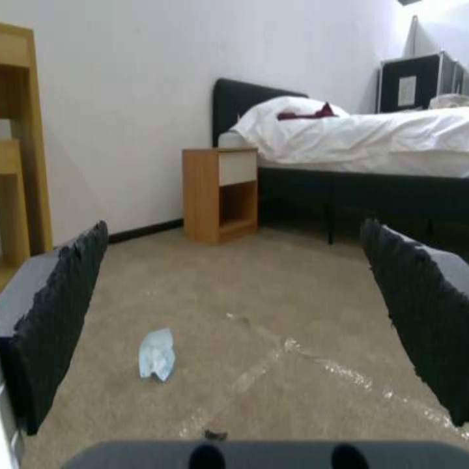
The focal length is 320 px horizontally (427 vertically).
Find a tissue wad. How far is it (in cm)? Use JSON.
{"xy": [157, 354], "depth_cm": 88.1}
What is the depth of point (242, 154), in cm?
200.5
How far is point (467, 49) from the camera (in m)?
4.822
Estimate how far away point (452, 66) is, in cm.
434.8
